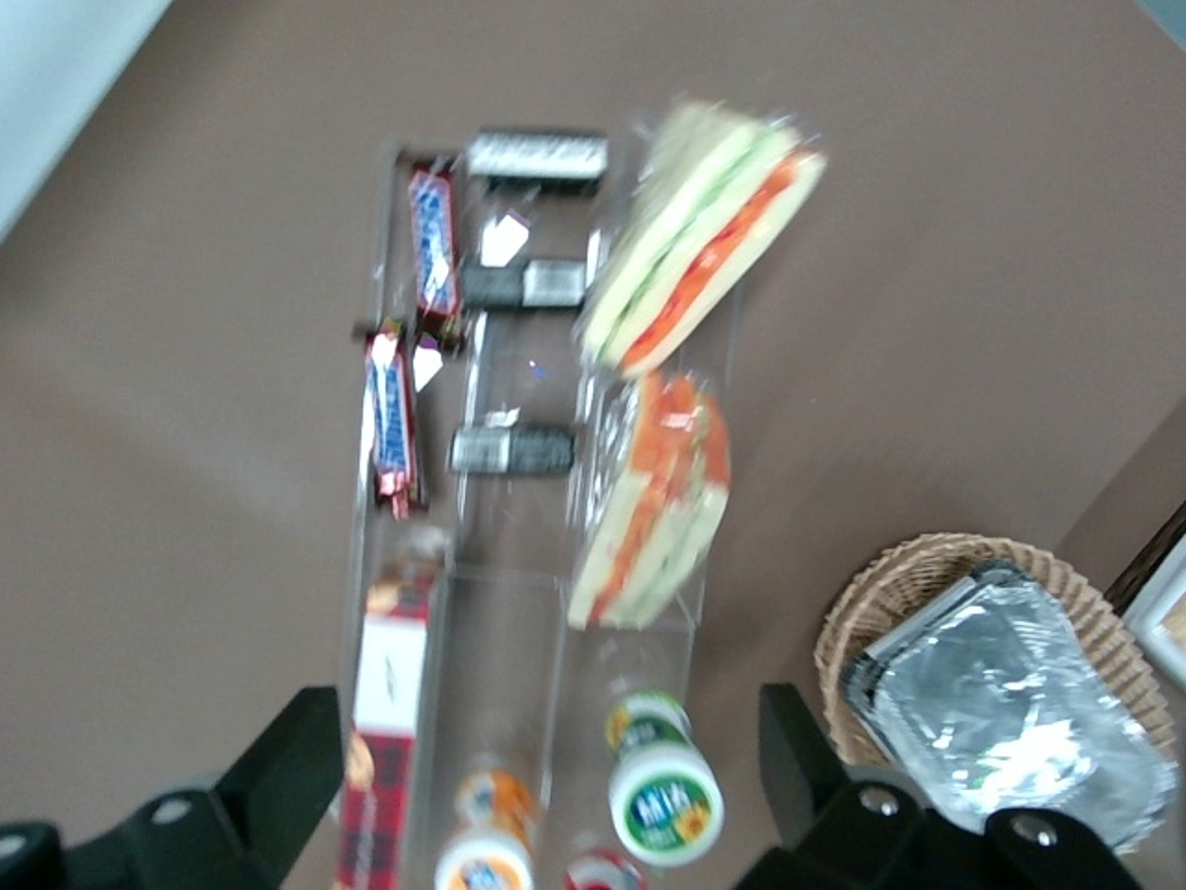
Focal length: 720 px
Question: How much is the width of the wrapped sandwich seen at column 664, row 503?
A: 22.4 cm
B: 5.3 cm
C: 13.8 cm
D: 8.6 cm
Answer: B

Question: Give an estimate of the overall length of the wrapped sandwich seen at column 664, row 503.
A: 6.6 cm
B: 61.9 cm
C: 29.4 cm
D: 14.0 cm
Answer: D

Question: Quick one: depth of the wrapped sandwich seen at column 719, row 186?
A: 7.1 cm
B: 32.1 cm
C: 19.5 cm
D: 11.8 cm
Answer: B

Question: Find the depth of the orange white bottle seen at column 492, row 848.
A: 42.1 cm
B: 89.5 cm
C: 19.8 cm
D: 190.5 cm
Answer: A

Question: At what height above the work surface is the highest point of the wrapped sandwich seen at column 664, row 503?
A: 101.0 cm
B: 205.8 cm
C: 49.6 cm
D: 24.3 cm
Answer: D

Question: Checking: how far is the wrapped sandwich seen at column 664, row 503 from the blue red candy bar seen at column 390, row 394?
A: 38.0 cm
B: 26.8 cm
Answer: B

